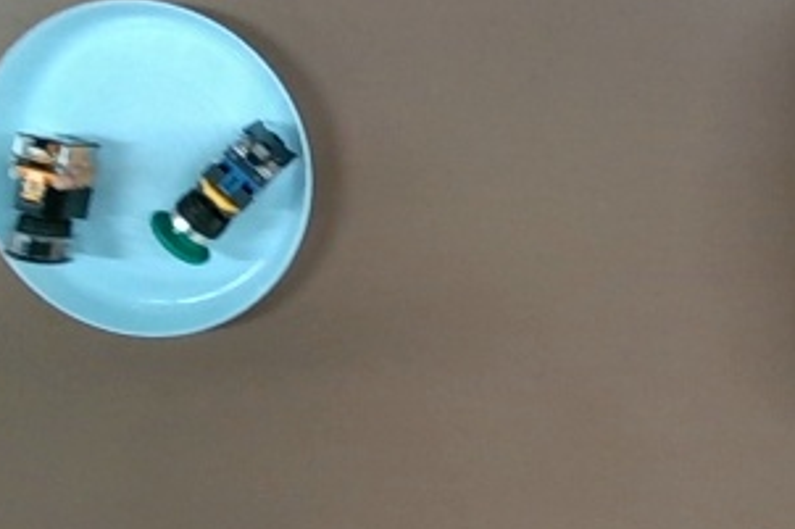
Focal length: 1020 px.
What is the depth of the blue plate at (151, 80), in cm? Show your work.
True size ≈ 18.4 cm
Edges: (140, 1), (140, 335)
Size in the image = 335 - 1 = 334 px
Distance from the camera = focal length × true size / size in the image = 1020 × 18.4 / 334 = 56.2 cm
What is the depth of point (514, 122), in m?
0.55
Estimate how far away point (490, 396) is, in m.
0.58
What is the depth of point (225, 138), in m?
0.56
